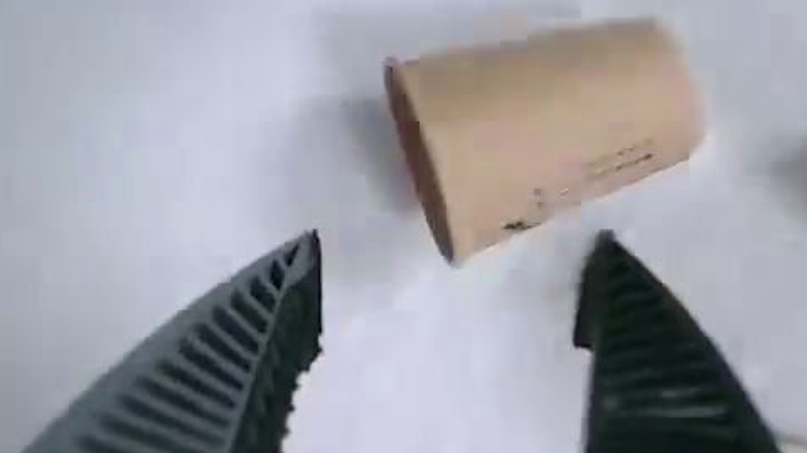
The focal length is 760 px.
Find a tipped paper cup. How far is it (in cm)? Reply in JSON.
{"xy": [543, 130], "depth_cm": 23.2}
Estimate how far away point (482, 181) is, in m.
0.225
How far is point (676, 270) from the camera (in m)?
0.283
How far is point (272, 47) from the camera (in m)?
0.316
